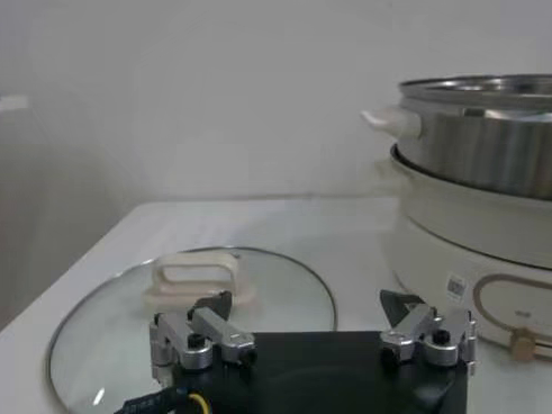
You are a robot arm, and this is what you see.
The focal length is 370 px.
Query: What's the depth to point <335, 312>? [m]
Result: 0.382 meters
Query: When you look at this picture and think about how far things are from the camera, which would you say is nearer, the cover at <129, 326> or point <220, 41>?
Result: the cover at <129, 326>
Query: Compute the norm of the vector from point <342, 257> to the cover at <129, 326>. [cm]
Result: 27.0 centimeters
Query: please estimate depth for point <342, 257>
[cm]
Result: 49.3 centimeters
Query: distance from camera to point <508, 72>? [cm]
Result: 60.8 centimeters
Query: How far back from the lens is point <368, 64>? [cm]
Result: 62.0 centimeters
